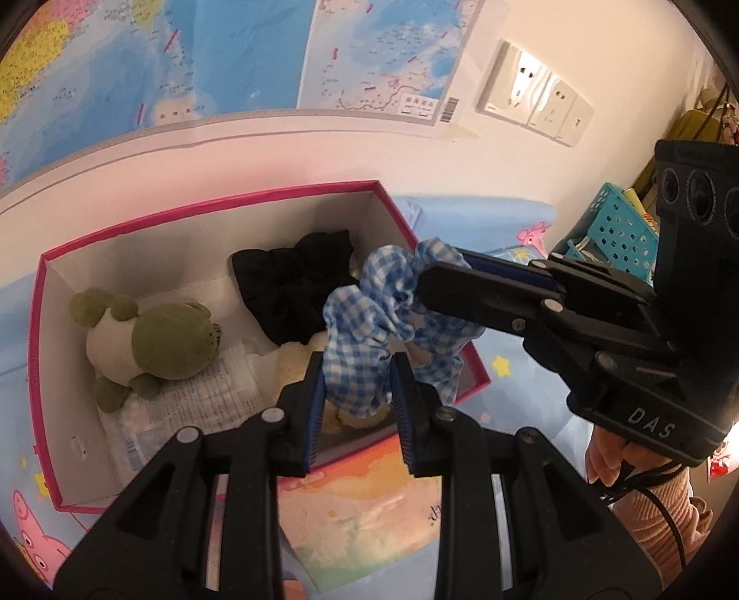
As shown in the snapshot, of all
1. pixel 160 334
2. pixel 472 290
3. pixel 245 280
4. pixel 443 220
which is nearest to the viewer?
pixel 472 290

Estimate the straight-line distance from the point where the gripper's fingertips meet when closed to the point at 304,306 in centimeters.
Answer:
8.2

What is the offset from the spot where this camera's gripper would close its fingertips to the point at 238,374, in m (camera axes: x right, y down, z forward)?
(-0.090, 0.025, 0.066)

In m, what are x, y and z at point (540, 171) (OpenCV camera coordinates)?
(0.280, -0.190, 0.344)

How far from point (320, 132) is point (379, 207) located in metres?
0.077

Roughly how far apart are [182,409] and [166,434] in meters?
0.025

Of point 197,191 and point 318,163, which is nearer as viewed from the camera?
point 197,191

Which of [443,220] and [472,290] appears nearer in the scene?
[472,290]

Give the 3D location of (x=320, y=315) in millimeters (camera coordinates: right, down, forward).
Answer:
(-26, 15, 197)

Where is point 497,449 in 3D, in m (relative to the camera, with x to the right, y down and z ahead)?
(0.039, 0.044, 0.065)

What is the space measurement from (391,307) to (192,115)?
176 millimetres

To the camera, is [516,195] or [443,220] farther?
[516,195]

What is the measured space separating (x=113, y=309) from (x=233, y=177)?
13.4 cm

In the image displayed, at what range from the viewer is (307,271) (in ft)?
0.718

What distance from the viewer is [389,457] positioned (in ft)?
0.498

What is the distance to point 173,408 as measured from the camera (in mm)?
165

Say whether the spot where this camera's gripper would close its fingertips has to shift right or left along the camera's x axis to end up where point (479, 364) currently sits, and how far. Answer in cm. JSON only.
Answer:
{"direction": "right", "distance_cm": 7.2}

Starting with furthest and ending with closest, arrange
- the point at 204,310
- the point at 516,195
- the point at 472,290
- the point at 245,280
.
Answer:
the point at 516,195, the point at 245,280, the point at 204,310, the point at 472,290

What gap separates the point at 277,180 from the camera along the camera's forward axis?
210 mm

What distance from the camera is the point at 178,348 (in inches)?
5.96

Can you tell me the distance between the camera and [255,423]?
0.239 feet

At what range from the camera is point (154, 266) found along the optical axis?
0.562 feet

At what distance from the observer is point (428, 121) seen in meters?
0.220

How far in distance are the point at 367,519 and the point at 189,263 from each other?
0.212 meters

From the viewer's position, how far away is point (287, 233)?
0.219 metres

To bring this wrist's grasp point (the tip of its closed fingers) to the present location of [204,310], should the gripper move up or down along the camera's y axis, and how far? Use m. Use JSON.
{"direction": "up", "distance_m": 0.023}

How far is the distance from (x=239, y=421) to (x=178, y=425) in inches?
1.92
